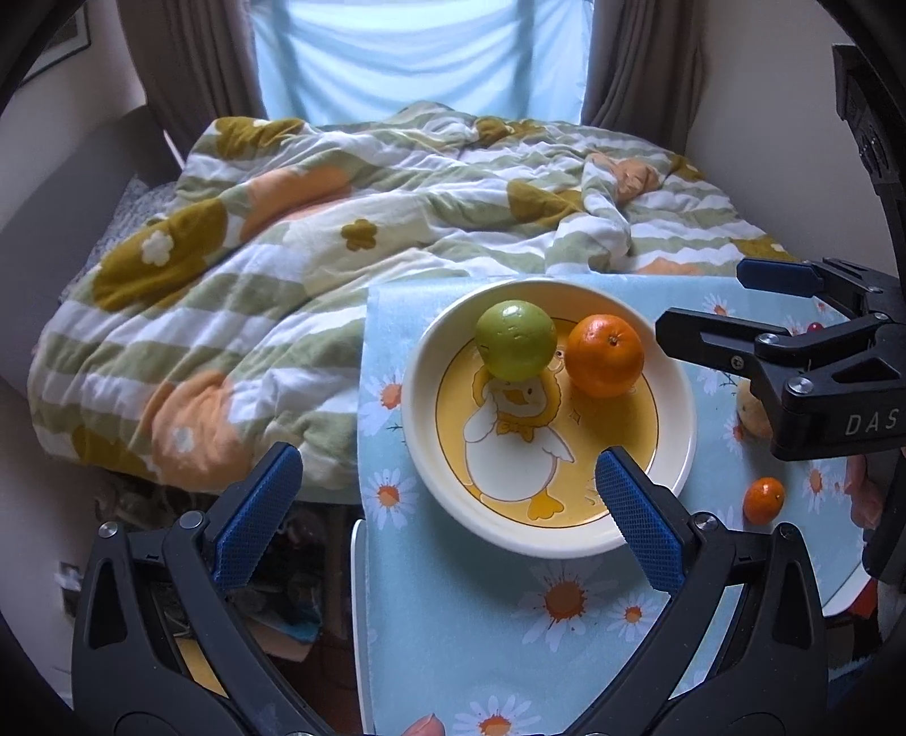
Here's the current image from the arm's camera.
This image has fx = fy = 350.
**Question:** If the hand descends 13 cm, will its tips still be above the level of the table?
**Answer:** No

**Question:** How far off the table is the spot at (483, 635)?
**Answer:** Around 0.0 cm

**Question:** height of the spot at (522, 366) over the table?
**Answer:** Around 4.0 cm

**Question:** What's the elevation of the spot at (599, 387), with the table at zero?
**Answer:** Around 3.4 cm

